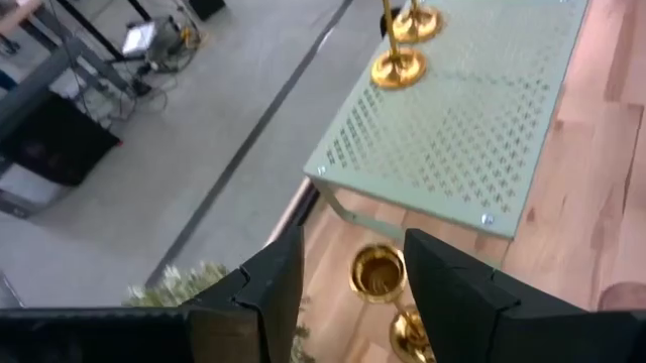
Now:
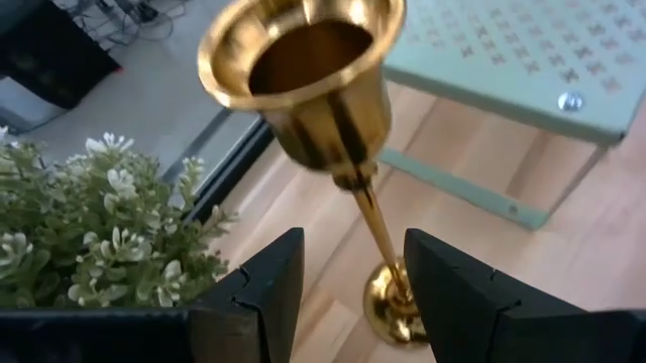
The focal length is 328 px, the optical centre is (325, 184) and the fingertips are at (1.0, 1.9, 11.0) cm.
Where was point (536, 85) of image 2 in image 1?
[468, 208]
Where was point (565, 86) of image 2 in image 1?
[483, 208]
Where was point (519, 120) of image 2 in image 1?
[462, 228]
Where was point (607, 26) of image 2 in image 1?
[501, 172]
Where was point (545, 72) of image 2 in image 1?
[473, 200]
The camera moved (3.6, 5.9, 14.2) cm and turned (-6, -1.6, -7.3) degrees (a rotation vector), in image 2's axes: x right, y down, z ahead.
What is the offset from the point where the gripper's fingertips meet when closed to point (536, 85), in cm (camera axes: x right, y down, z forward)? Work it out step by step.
In image 1: (468, 208)
Lens distortion: small
Without the rotation = (468, 208) rotated by (6, 1.6, 7.3) degrees = (476, 192)
Shift in y = 192 - 85 = 107 px
Pixels from centre = 192 - 184 = 8 px
Depth = (focal length × move down - pixels from centre × move ahead) / shift = (328 × 5.9 - 8 × 14.2) / 107 = (1935.2 - 113.6) / 107 = 1821.6 / 107 = 17.0 cm
Right of the camera ≈ 11.0 cm
Down from the camera ≈ -5.3 cm
Offset = (right, down, depth) - fingertips = (11.0, -5.3, 17.0) - (1.0, 1.9, 11.0) = (10.0, -7.2, 6.0) cm
Is that point where the fingertips would close? no
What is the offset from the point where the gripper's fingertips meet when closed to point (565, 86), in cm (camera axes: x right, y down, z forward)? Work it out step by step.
In image 1: (483, 208)
Lens distortion: small
Without the rotation = (483, 208) rotated by (6, 1.6, 7.3) degrees = (491, 194)
Shift in y = 194 - 86 = 108 px
Pixels from centre = 194 - 184 = 10 px
Depth = (focal length × move down - pixels from centre × move ahead) / shift = (328 × 5.9 - 10 × 14.2) / 108 = (1935.2 - 142) / 108 = 1793.2 / 108 = 16.6 cm
Right of the camera ≈ 12.3 cm
Down from the camera ≈ -5.1 cm
Offset = (right, down, depth) - fingertips = (12.3, -5.1, 16.6) - (1.0, 1.9, 11.0) = (11.3, -7.0, 5.6) cm
Is that point where the fingertips would close? no
